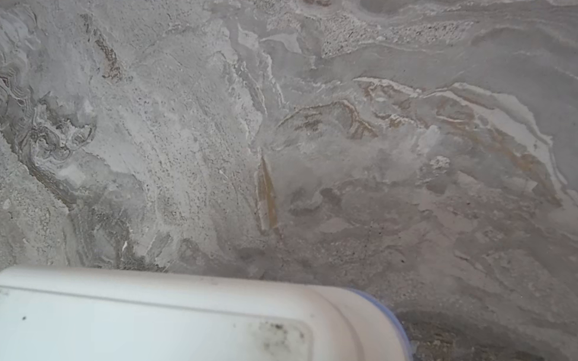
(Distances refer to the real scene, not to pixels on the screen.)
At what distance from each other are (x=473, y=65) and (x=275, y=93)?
0.120 m

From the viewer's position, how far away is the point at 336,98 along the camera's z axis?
272 millimetres

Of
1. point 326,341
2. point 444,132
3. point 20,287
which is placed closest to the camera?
point 326,341

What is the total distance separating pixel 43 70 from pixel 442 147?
1.298 ft

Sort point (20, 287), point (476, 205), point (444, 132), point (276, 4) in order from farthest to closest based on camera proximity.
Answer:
point (276, 4), point (444, 132), point (476, 205), point (20, 287)

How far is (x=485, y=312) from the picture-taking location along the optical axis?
19.3 cm

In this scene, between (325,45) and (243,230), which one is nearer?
(243,230)

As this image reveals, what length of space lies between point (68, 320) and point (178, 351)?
0.040 meters

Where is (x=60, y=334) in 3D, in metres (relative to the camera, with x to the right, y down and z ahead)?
(-0.068, 0.043, 0.106)

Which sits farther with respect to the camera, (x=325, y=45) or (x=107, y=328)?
(x=325, y=45)

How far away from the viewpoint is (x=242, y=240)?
0.819ft

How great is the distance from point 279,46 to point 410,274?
0.595 feet

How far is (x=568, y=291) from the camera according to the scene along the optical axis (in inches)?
7.41

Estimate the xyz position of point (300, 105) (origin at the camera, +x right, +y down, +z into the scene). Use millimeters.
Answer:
(5, -45, 278)

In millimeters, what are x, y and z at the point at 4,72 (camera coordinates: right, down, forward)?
(-328, -117, 437)

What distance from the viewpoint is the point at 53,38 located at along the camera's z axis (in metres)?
0.426

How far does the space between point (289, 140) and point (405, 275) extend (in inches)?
4.33

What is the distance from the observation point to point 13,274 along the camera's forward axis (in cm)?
12.3

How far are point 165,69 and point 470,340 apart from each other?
0.289m

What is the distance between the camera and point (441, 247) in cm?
21.2

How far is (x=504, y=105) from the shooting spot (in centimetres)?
23.5

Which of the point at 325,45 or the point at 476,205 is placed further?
the point at 325,45

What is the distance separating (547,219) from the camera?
0.669 ft
